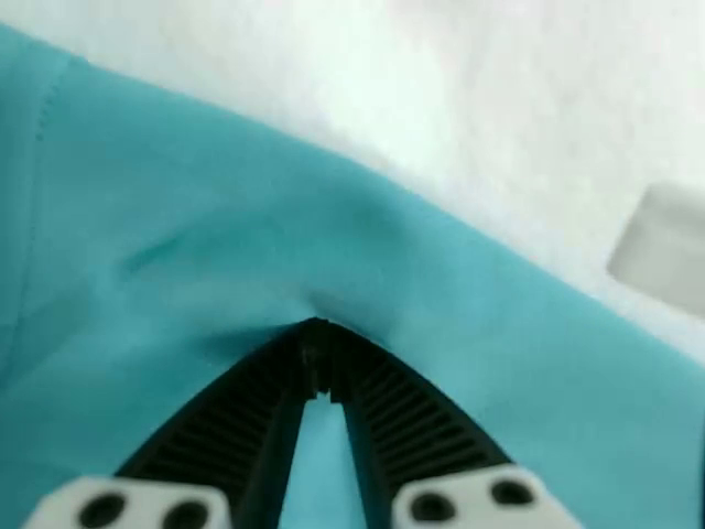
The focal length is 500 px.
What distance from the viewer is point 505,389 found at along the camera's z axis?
146 mm

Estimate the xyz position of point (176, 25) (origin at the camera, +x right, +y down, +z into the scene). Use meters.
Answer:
(-0.045, -0.061, 0.128)

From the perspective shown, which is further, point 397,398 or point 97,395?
point 97,395

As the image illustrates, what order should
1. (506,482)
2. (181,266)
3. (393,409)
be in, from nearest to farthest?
(506,482), (393,409), (181,266)

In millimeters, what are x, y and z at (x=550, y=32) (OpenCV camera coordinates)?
(52, -61, 132)

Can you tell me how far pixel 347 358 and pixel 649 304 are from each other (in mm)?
99

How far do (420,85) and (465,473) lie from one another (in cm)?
9.7

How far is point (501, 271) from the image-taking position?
5.47 inches

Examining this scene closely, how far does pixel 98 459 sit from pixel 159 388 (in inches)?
1.06

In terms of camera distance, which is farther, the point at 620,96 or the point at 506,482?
the point at 620,96

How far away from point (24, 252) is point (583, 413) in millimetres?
160

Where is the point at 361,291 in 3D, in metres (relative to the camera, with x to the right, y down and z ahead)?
(0.002, 0.007, 0.134)

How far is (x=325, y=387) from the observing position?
124 mm

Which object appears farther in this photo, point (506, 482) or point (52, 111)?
point (52, 111)

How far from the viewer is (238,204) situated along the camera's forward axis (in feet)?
0.418

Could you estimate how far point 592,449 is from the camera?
0.150 metres

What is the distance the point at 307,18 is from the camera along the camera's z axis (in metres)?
0.129

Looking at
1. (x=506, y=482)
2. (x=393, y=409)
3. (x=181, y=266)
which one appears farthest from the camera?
(x=181, y=266)

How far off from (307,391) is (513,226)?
0.247 feet

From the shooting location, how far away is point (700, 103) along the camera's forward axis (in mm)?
139

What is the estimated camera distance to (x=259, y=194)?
0.416 ft

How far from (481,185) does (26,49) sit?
123 millimetres

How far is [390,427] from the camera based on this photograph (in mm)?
95
